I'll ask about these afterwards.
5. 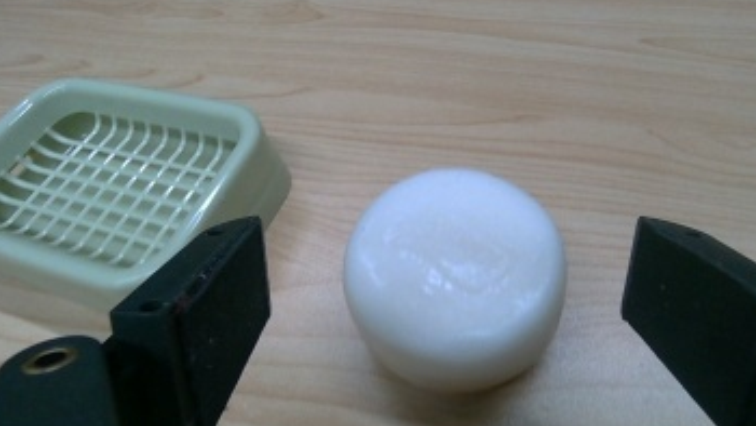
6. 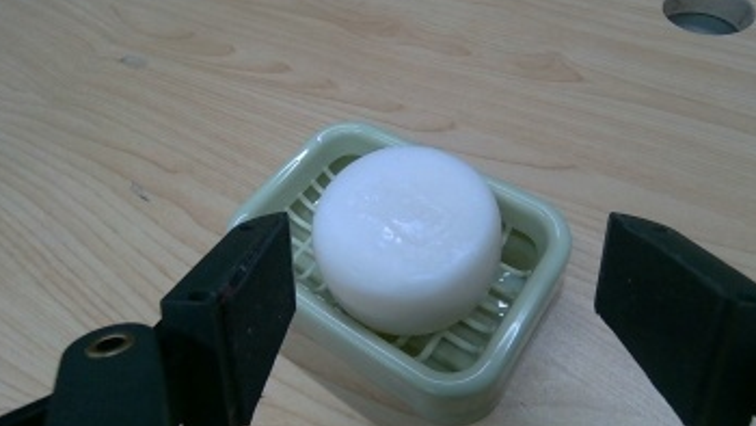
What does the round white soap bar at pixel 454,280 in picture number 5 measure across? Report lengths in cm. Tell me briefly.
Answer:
About 6.0 cm across.
